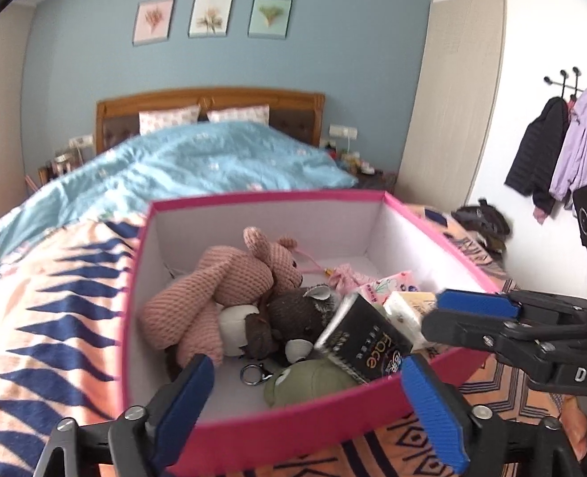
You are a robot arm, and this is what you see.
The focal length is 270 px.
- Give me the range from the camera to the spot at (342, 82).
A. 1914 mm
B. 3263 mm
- A.
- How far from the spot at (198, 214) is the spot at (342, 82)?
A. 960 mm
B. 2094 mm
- B.
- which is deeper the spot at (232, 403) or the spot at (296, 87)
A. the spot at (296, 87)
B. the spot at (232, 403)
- A.
